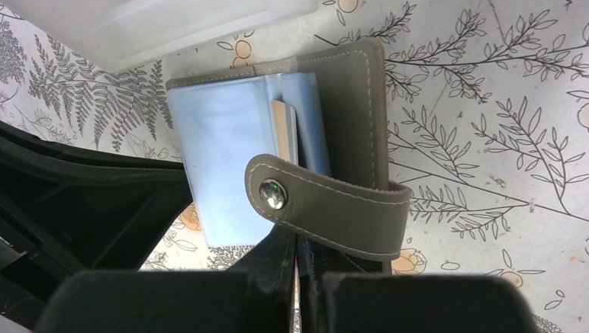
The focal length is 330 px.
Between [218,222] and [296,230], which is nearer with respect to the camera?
[296,230]

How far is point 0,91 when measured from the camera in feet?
0.956

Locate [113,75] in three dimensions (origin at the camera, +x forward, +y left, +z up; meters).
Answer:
(0.221, 0.120, 0.061)

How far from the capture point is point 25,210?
11.9 cm

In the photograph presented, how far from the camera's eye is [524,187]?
0.132 meters

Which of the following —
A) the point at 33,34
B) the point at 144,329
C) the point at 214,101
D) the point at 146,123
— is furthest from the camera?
the point at 33,34

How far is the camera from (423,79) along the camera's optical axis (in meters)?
0.137

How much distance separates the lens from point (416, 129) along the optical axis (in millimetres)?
145

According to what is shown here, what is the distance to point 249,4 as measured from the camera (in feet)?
0.402

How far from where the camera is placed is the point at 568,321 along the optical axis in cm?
14.0

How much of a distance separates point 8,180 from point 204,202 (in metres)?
0.087

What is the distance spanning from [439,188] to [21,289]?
171mm

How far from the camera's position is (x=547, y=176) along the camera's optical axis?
0.127m

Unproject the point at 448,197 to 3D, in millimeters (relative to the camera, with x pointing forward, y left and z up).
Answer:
(147, -70, -14)

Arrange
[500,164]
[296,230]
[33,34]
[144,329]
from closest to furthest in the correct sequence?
[144,329], [296,230], [500,164], [33,34]

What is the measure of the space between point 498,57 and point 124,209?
6.85 inches

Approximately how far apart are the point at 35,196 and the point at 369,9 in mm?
148

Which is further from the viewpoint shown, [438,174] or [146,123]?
[146,123]

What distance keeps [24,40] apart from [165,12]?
0.645 ft

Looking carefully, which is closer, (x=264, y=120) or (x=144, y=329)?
(x=144, y=329)

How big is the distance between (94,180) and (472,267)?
0.566 feet

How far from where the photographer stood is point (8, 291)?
116 mm

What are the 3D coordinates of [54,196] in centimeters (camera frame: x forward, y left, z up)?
(12.7, 9.2, -1.1)
